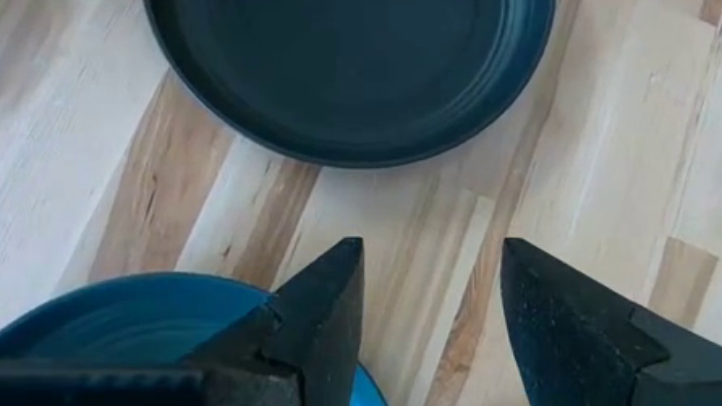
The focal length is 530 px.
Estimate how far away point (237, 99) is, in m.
0.245
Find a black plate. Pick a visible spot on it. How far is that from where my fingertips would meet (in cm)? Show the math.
Where the fingertips would meet: pixel (440, 262), depth ≈ 11.0 cm
Black plate: pixel (348, 13), depth ≈ 26.7 cm
Ahead = object depth − fingertip depth = 26.7 − 11.0 = 15.7 cm
Right of the fingertips ≈ -3.2 cm
Down from the fingertips ≈ -9.9 cm
Total distance = √(ahead² + right² + down²) = √(15.7² + (-3.2)² + (-9.9)²) = 18.8 cm
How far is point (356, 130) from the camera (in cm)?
25.2
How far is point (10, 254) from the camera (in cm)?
23.3
